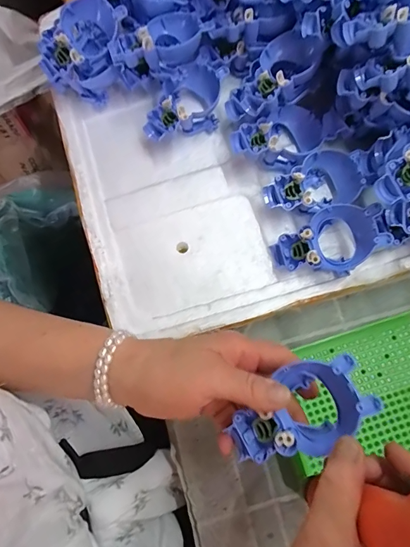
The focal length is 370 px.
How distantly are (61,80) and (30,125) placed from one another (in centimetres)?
34.6

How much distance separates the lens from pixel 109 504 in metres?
0.33

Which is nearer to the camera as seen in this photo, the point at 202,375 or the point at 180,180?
the point at 202,375

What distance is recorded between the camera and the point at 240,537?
1.124 ft

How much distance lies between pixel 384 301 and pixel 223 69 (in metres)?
0.29

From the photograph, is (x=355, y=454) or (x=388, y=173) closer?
(x=355, y=454)

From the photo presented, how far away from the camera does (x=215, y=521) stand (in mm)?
344

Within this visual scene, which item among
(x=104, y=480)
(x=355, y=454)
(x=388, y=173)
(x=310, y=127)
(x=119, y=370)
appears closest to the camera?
(x=355, y=454)

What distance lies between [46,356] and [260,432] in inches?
6.43

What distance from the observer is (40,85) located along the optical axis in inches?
23.58

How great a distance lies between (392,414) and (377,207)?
0.19m

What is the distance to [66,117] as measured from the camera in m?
0.42

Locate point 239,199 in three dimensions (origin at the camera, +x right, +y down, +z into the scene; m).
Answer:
(0.036, -0.077, 0.389)

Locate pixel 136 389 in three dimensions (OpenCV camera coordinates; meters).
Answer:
(-0.046, 0.078, 0.253)

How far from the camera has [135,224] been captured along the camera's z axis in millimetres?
389

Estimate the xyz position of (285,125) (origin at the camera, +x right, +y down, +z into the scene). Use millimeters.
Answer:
(84, -154, 391)

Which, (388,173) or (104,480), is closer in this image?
(388,173)

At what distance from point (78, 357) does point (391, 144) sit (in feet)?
1.05

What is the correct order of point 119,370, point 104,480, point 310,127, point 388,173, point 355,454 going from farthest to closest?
point 310,127, point 104,480, point 388,173, point 119,370, point 355,454

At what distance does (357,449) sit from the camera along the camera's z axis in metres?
0.21

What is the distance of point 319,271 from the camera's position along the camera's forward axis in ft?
1.21

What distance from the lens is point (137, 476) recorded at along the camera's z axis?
1.168ft

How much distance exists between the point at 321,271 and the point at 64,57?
0.34 metres
